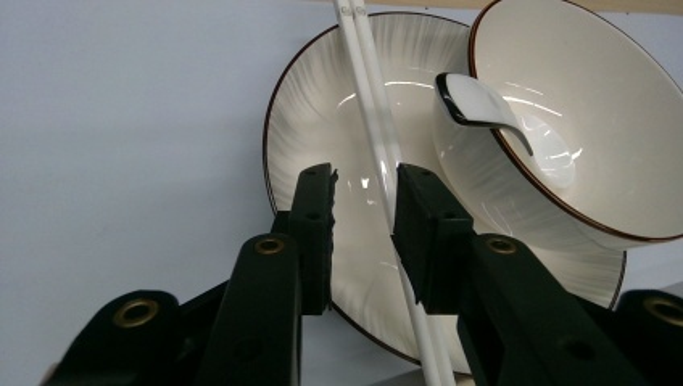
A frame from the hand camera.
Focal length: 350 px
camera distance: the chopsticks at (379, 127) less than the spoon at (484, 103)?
Nope.

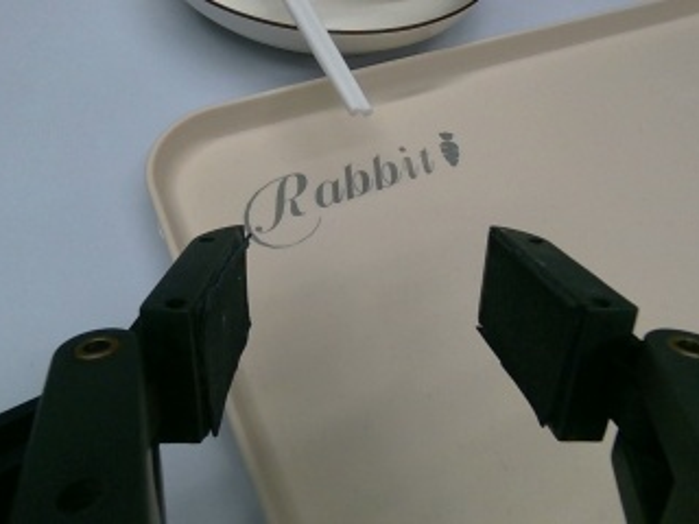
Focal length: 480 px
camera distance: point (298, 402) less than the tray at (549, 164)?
Yep.

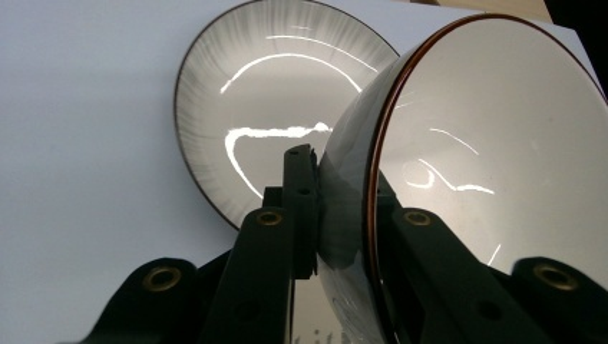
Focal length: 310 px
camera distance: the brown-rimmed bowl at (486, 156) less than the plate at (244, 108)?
Yep.

